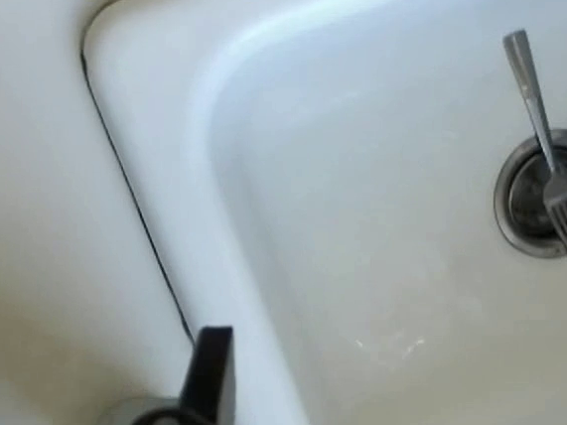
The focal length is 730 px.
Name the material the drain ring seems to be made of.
Shiny metal, probably stainless steel

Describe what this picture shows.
A white sink seen from above has a metal fork lying over its round drain, with a dark object partly visible at the bottom left edge.

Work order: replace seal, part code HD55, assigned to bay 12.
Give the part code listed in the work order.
HD55

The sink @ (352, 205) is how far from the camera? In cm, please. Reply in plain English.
Its depth is about 54.7 cm.

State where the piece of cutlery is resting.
The fork is lying across the drain in the sink.

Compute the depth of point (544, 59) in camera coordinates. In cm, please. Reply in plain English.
I'd estimate 56.5 cm.

